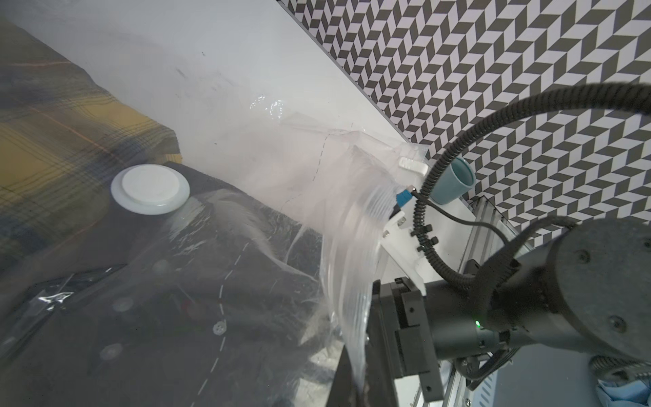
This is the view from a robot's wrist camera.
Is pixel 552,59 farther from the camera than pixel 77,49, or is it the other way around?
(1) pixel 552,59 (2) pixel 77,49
(1) pixel 552,59
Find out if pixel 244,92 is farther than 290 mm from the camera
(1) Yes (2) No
(1) Yes
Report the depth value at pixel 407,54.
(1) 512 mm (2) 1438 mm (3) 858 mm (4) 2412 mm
(1) 512 mm
